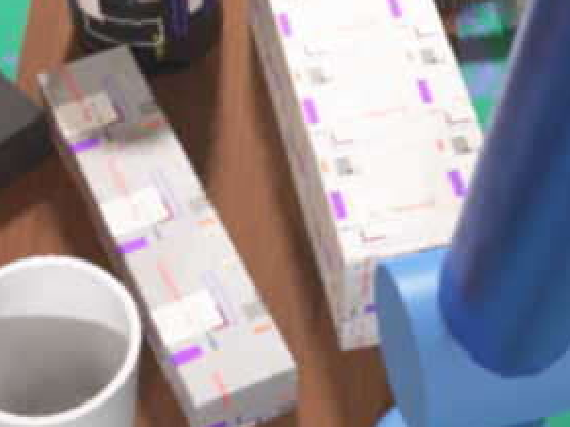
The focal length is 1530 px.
Who's closer to the camera, pixel (505, 242) or the cup at (48, 368)? -> Pixel (505, 242)
Give me the depth of pixel (74, 107). -> Around 0.707 meters
Guess how far pixel (456, 74) is from the lens. -> Around 0.672 meters
